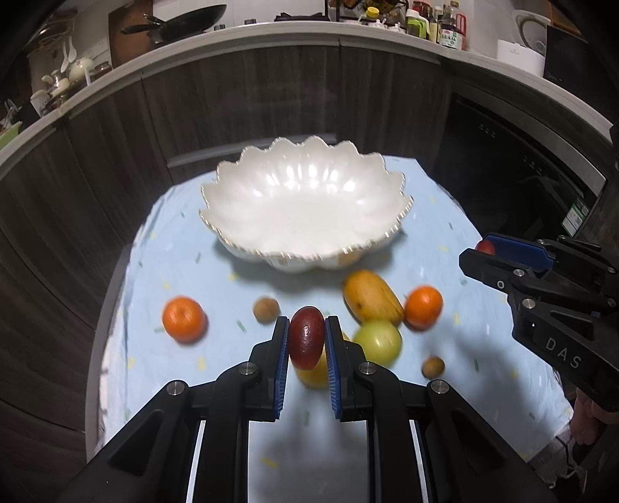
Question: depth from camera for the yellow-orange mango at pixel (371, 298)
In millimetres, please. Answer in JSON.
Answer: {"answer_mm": 228}

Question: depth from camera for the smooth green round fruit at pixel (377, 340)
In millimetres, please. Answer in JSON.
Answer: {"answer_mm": 188}

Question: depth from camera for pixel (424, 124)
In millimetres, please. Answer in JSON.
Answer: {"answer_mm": 675}

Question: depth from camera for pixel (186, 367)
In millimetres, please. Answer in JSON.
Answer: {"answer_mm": 207}

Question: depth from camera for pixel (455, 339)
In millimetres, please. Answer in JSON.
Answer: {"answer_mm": 220}

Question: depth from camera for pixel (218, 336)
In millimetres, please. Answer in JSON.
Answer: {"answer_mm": 232}

